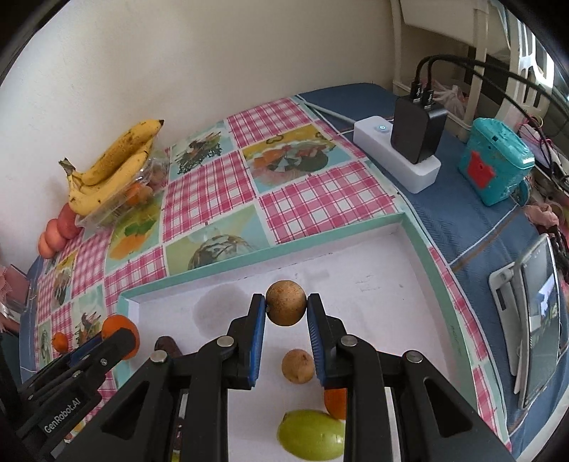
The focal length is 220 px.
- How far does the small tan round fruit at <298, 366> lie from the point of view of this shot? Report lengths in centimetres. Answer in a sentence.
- Relative to the camera, the small tan round fruit at <298, 366> sits at a depth of 13.2 centimetres.
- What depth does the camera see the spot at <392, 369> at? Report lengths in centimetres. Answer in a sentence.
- From the viewpoint of this photo, the spot at <392, 369> is 6.4 centimetres away.
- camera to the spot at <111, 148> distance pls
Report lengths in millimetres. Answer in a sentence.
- The depth of the spot at <111, 148> is 233 millimetres.
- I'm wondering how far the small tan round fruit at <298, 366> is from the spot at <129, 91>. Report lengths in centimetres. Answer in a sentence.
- The small tan round fruit at <298, 366> lies at a distance from the spot at <129, 91> of about 47.1 centimetres.
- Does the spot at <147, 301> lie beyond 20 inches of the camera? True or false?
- false
